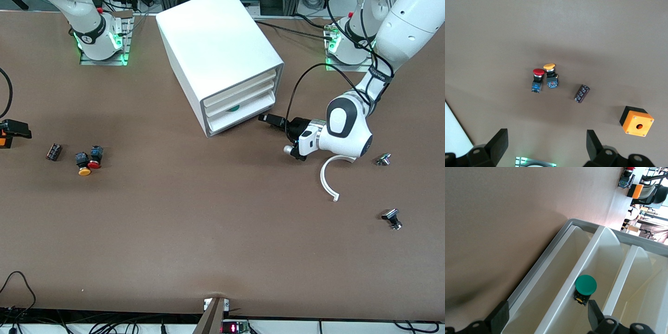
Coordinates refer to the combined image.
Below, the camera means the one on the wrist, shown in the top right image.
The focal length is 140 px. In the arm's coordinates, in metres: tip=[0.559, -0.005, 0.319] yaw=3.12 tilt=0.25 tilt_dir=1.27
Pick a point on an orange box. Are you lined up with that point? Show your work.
Orange box: at (636, 122)
Spot straight below the gripper: (559, 69)
Gap right in the picture ~ 0.264 m
Gap up in the picture ~ -0.166 m
Picture right, in the arm's axes = (cos(yaw), sin(yaw)) = (cos(3.12), sin(3.12)) = (-1.000, 0.022)
Picture up, in the arm's axes = (-sin(yaw), cos(yaw)) = (-0.022, -1.000)
Move = gap right * picture right + gap up * picture up = 0.264 * (-1.000, 0.022) + (-0.166) * (-0.022, -1.000) = (-0.260, 0.172) m
Target = tip + move = (0.559, -0.005) + (-0.260, 0.172) = (0.299, 0.167) m
Length of the move = sqrt((-0.260)**2 + 0.172**2) = 0.312 m
Lined up (within 0.02 m)? 0.312 >= 0.02, so no
